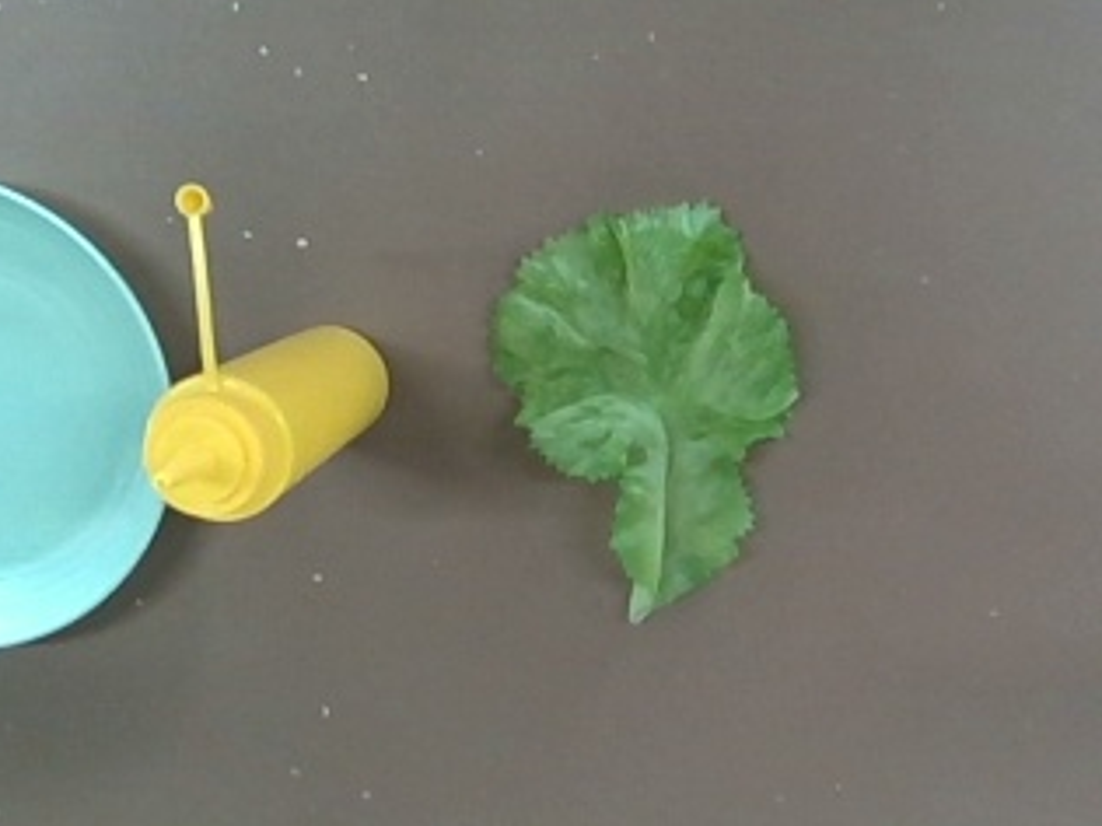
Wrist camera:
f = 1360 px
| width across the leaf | 0.108 meters |
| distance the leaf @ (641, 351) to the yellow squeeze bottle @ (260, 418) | 0.173 meters |
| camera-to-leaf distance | 0.545 meters |
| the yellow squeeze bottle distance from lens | 0.421 meters |
